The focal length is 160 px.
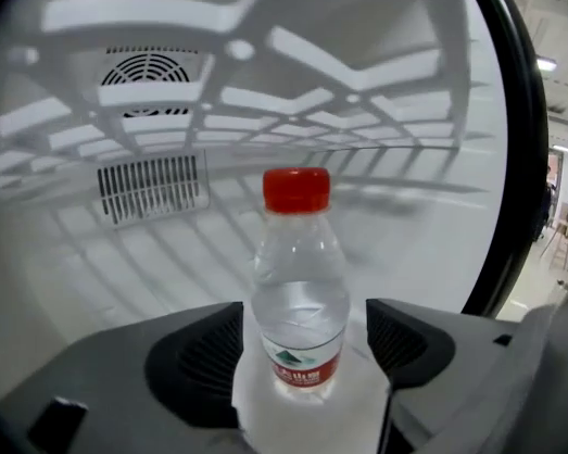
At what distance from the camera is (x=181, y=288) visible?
0.495 feet

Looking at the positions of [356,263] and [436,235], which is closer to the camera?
[436,235]

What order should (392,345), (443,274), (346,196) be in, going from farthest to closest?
(346,196) > (443,274) > (392,345)

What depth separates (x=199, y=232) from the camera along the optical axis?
0.156 metres

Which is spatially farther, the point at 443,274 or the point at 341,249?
the point at 341,249

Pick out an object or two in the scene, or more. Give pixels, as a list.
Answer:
- clear water bottle (297, 287)

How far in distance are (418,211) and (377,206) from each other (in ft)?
0.134

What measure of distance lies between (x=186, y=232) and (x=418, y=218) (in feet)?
0.719

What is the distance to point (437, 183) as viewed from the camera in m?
0.103

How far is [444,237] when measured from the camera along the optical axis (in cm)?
10.6

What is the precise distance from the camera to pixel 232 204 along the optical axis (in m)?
0.171

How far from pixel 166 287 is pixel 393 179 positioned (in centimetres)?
24.4

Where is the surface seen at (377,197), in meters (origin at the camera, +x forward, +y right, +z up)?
(0.149, 0.094, 0.031)

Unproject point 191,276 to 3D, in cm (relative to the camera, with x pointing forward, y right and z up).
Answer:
(15.6, -9.5, -5.0)

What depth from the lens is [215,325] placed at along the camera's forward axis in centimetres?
5.9

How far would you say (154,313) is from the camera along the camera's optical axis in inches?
5.34

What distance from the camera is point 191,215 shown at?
0.492 ft

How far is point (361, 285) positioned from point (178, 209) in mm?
220
